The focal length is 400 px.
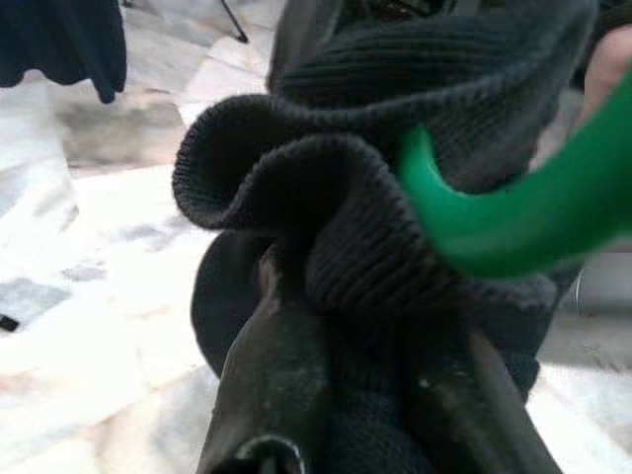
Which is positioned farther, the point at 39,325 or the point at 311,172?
the point at 39,325

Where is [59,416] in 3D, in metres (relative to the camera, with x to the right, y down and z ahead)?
(-0.457, 0.311, 0.695)

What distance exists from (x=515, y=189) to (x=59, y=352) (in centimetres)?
89.1

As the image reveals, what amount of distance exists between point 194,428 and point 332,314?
77.0 centimetres

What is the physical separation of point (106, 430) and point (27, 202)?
551mm

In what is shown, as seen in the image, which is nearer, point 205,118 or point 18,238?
point 205,118

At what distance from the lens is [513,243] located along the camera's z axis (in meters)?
0.060

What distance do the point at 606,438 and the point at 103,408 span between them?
1.012 m

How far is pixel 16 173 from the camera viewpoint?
94.2 centimetres

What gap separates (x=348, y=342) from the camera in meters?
0.064

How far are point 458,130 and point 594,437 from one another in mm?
1060

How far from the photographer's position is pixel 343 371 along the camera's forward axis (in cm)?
6.1

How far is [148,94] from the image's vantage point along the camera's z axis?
1.126 metres

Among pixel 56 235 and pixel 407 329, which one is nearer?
pixel 407 329

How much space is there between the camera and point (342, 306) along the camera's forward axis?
0.061 m

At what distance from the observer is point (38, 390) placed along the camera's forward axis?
71.2 cm

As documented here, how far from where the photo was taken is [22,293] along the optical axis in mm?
797

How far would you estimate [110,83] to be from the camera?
912mm

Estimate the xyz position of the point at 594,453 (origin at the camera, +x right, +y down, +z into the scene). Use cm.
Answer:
(56.8, 44.9, 83.4)

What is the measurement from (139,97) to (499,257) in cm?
124.9

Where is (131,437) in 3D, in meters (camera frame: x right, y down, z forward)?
(-0.331, 0.349, 0.695)
